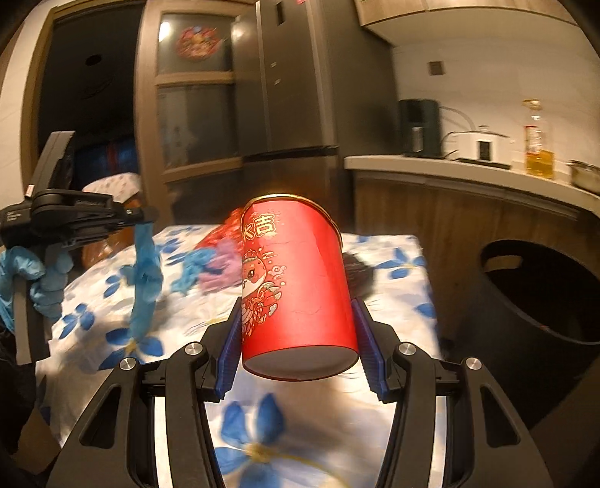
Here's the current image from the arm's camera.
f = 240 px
[request] Is pixel (202,144) more distant from the camera than 200 cm?
Options: Yes | No
[reply] No
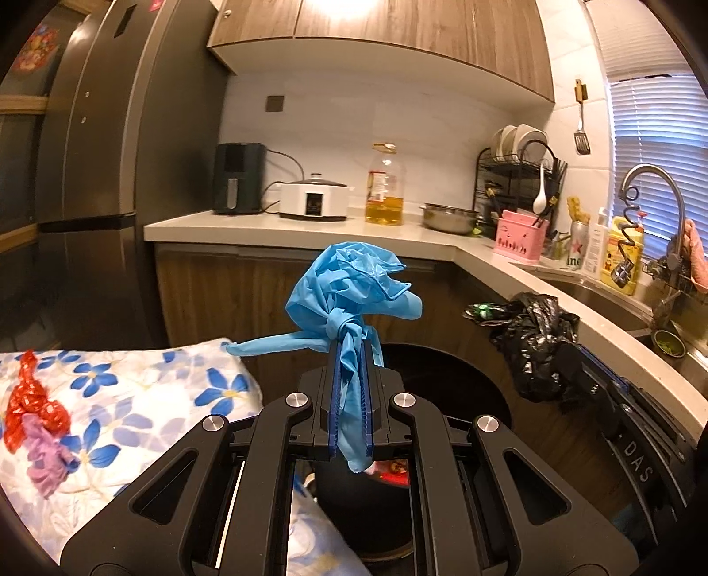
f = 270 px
[request] Is pixel (239,455) more distant from the camera than 3 cm?
Options: No | Yes
[reply] Yes
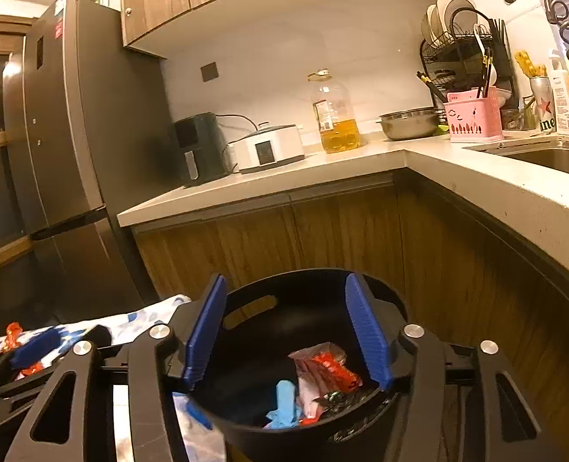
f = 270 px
[request] Is pixel (223,413) more distant from the camera than 53 cm?
Options: Yes | No
[reply] No
